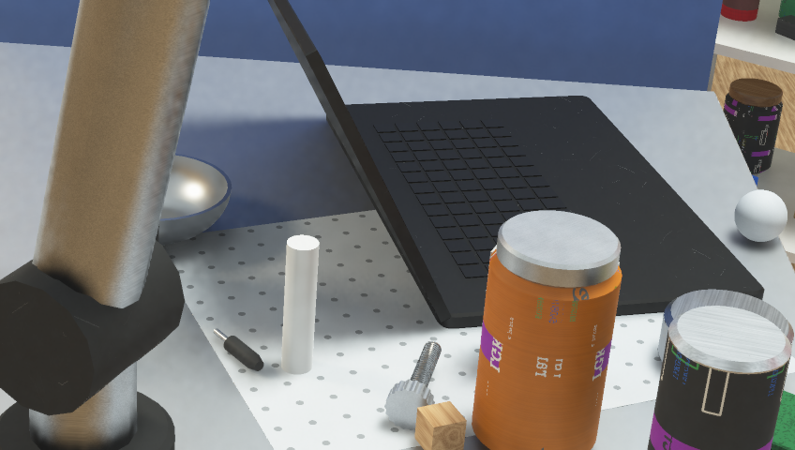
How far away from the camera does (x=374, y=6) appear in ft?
5.070

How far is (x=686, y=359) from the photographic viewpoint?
845mm

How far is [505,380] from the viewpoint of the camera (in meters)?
0.922

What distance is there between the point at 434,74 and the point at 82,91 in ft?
2.480

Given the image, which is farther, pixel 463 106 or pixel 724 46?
pixel 724 46

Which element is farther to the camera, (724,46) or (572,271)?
(724,46)

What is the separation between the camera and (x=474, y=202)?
4.016ft

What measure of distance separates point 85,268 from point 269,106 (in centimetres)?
60.4

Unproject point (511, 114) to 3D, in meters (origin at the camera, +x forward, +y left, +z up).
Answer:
(1.384, -0.098, 0.095)

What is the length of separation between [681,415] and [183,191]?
485mm

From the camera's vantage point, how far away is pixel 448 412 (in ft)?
3.125

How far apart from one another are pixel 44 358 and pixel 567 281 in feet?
0.936

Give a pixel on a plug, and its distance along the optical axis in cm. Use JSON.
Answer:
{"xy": [241, 351], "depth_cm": 101.9}

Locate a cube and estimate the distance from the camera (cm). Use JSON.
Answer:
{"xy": [440, 427], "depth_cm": 93.9}

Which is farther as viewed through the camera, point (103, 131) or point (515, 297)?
point (515, 297)

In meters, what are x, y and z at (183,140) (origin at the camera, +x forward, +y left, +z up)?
(1.319, 0.176, 0.070)

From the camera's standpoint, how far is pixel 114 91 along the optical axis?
0.749 m

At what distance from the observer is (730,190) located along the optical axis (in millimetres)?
1309

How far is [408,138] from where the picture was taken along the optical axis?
52.05 inches
